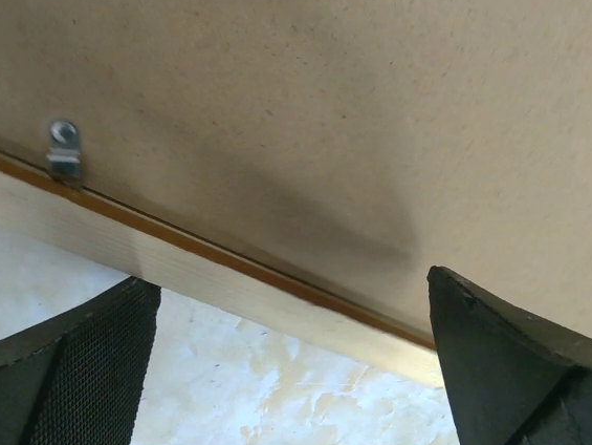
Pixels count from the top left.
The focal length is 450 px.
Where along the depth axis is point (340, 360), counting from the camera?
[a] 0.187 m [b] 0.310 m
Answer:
[a] 0.187 m
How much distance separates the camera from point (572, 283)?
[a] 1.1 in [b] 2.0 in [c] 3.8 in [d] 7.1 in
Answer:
[d] 7.1 in
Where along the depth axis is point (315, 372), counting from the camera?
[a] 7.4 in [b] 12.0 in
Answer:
[a] 7.4 in
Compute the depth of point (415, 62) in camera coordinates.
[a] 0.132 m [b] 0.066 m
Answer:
[a] 0.132 m
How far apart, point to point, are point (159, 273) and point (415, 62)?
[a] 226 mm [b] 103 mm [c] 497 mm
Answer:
[b] 103 mm
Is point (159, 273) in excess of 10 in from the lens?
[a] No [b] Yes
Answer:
[a] No
